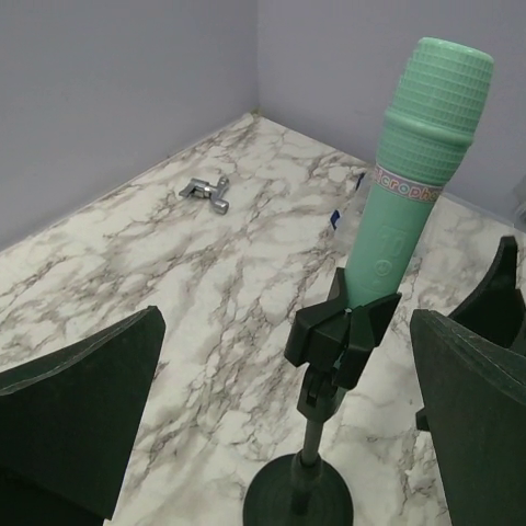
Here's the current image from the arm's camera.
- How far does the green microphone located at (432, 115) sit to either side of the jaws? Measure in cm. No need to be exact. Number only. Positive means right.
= 6
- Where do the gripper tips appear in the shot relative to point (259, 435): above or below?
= above
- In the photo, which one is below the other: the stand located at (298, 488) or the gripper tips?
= the stand located at (298, 488)
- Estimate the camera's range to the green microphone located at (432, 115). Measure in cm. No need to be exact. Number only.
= 19
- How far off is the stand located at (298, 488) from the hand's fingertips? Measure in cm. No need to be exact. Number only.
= 25
